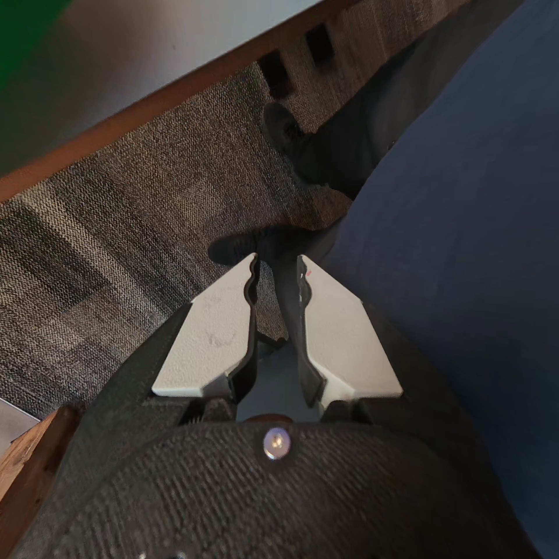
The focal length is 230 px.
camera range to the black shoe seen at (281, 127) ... 0.78 metres
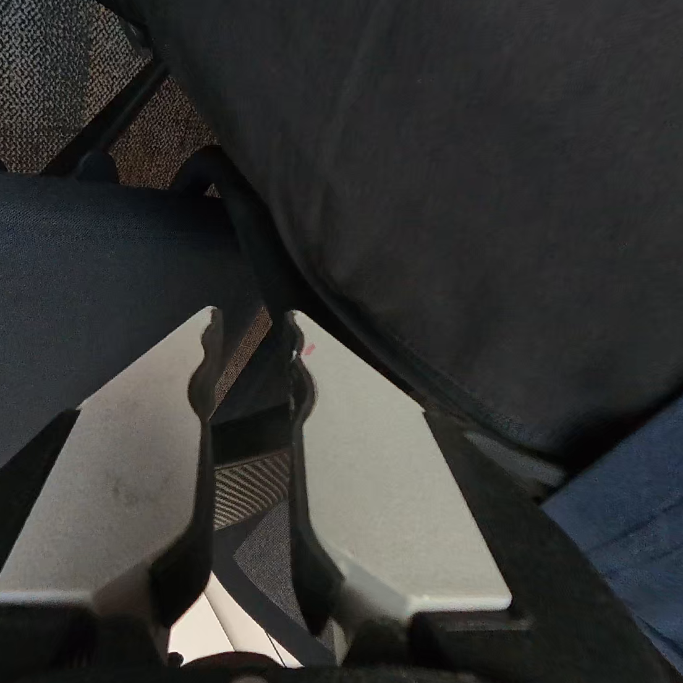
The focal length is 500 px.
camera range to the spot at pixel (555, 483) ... 0.14 metres
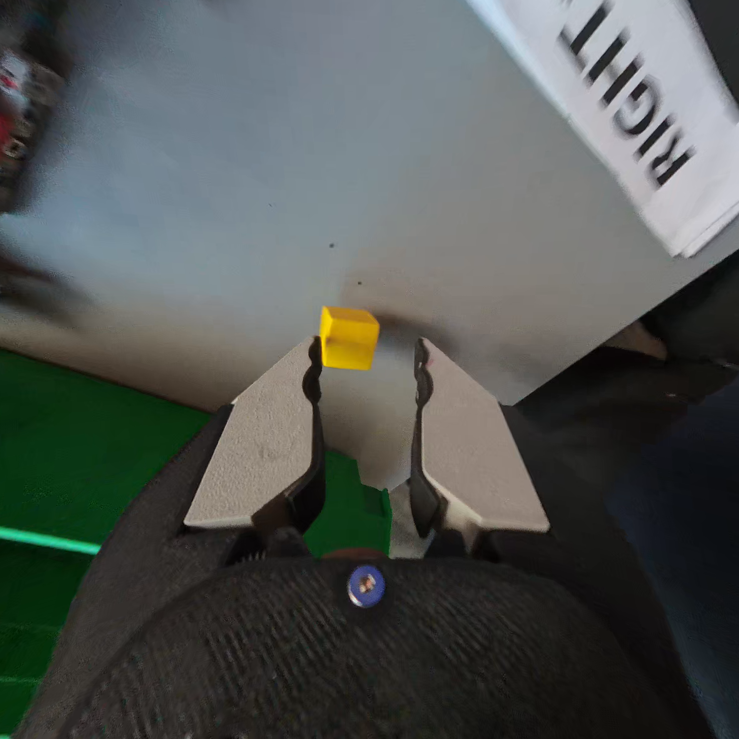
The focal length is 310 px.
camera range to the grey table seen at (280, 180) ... 0.15 metres
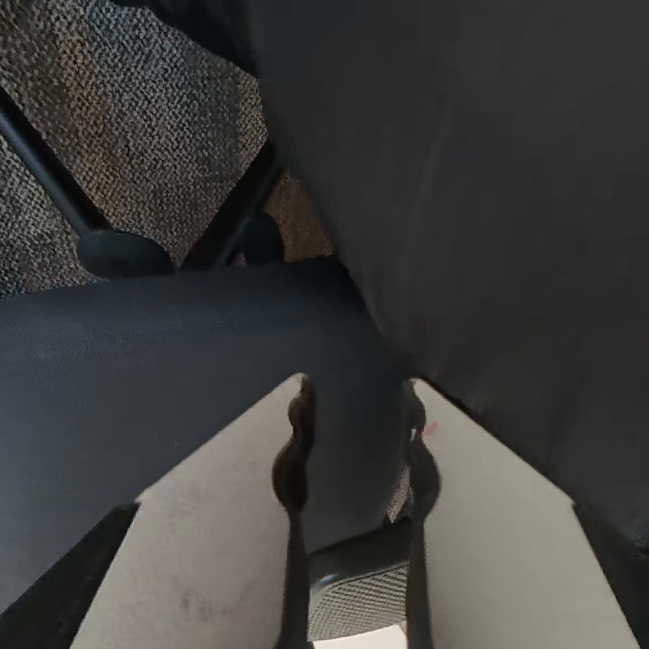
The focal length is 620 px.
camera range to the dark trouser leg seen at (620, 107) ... 0.13 metres
